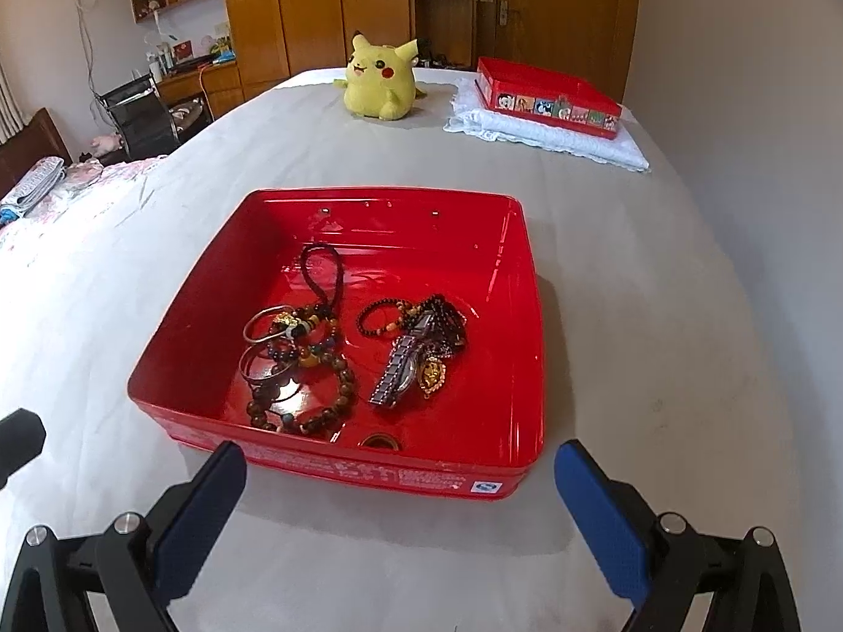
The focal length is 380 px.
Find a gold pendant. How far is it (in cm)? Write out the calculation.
Location: (431, 372)
Edges: (431, 355), (431, 394)
Apparent size = 394 - 355 = 39 px
Physical size ≈ 2.8 cm
Depth = focal length × physical size / apparent size = 380 × 2.8 / 39 = 27.3 cm
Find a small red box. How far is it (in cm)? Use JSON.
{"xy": [517, 89], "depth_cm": 50.3}
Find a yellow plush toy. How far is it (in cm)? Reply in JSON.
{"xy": [377, 83], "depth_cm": 51.2}
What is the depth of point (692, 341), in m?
0.283
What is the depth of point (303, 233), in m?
0.356
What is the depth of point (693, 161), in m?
1.093
